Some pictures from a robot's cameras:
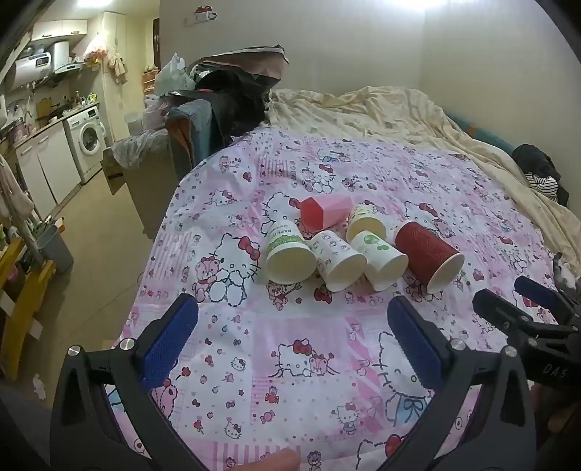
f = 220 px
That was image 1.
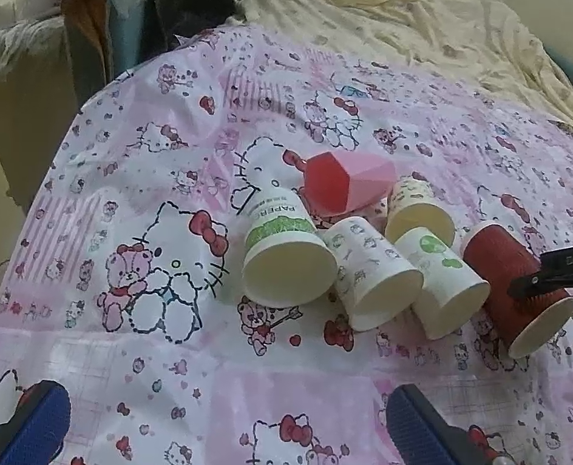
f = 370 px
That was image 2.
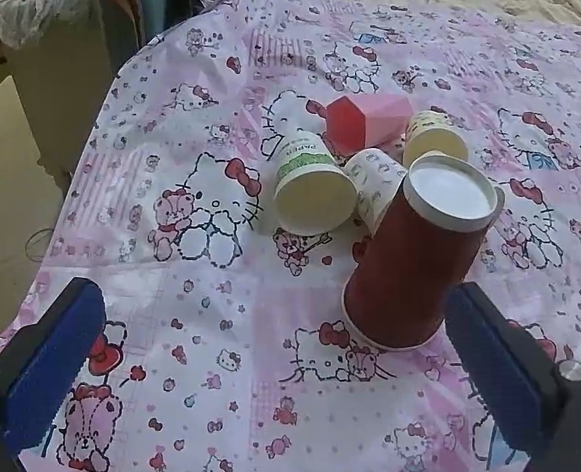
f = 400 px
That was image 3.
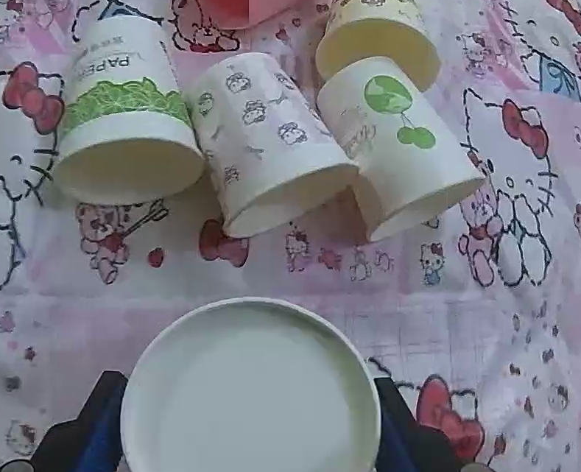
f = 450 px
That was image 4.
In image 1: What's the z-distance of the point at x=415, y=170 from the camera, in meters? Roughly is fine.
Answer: 0.64
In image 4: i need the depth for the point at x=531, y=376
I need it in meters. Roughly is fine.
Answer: 0.26
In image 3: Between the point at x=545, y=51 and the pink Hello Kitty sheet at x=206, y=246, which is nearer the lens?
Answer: pink Hello Kitty sheet at x=206, y=246
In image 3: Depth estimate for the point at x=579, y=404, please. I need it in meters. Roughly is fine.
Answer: 0.06
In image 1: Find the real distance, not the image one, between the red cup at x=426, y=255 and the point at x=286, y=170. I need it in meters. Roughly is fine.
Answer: 0.40
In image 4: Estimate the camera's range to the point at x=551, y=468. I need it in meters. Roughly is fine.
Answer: 0.24
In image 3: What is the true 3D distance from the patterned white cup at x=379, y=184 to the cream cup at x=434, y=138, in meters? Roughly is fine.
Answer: 0.10
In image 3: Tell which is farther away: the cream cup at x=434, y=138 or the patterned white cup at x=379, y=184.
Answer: cream cup
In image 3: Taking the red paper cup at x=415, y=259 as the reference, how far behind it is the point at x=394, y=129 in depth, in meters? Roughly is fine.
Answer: 0.20
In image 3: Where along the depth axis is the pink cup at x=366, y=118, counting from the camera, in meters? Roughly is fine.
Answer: 0.40
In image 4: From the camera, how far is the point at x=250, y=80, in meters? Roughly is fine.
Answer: 0.20
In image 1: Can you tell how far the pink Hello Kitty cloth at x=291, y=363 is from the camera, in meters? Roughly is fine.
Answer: 0.23
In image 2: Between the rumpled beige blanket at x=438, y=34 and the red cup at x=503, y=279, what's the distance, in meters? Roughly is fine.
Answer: 1.20
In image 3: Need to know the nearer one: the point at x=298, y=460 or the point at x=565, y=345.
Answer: point at x=298, y=460
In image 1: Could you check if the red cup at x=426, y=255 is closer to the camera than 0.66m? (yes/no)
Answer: yes
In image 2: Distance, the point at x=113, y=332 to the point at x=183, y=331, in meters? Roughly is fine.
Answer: 0.05
